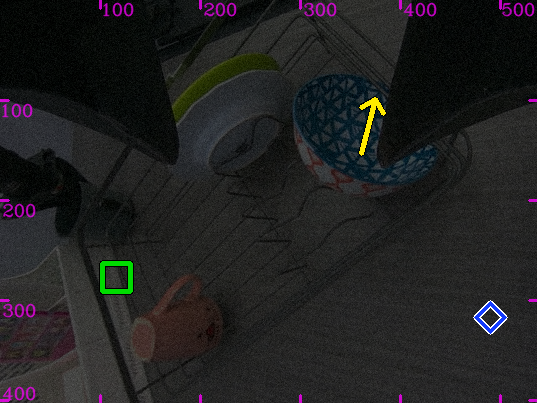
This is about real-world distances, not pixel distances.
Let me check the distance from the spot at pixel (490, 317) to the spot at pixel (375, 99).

20.6 cm

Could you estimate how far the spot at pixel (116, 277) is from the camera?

56.6 cm

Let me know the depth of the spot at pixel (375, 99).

29.0 cm

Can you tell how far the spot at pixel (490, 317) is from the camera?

26.6 cm

